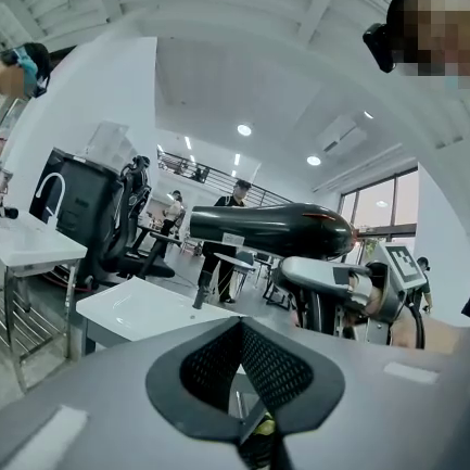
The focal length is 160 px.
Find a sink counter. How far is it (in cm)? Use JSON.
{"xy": [143, 305], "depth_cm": 55.5}
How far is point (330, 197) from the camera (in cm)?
609.5
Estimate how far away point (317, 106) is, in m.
3.456
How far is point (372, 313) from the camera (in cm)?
13.9
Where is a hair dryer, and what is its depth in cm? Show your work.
Pixel: (268, 231)
Endpoints: (271, 254), (273, 205)
Size in pixels = √((273 - 271)² + (254 - 205)²) = 49 px
Real size ≈ 6.2 cm
Depth = focal length × real size / size in pixels = 160 × 6.2 / 49 = 20.2 cm
